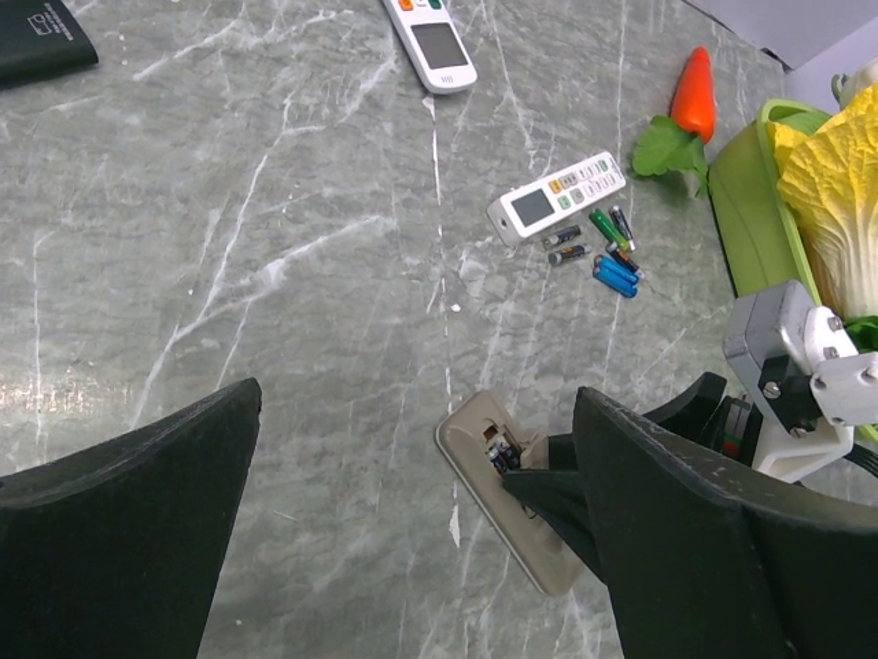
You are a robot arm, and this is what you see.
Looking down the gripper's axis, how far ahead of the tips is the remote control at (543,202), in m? 0.255 m or so.
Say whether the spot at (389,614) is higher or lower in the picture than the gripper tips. The spot at (389,614) is lower in the picture.
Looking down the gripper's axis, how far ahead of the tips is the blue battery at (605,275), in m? 0.237 m or so.
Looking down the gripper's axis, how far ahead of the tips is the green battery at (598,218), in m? 0.285 m or so.
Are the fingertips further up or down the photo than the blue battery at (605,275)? In the photo, the fingertips appear further down.
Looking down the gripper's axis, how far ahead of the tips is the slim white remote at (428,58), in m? 0.318 m or so.
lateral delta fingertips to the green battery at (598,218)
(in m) It's 0.139 m to the right.
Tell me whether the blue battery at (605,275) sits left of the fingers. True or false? False.
